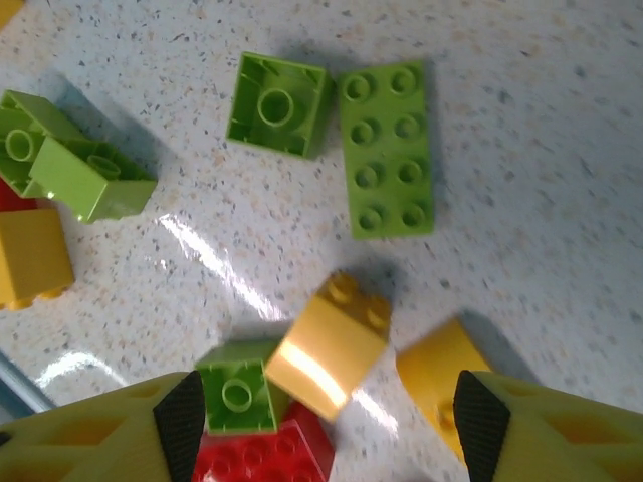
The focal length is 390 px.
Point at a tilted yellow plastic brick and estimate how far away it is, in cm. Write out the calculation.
Position in the image: (327, 353)
Edges: (297, 318), (370, 370)
Apparent size = sqrt((370 - 297)**2 + (370 - 318)**2) = 90 px
Physical size ~ 3.1 cm
Depth = focal length * physical size / apparent size = 390 * 3.1 / 90 = 13.4 cm
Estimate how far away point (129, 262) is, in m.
0.187
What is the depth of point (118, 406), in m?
0.071
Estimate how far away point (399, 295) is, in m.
0.164
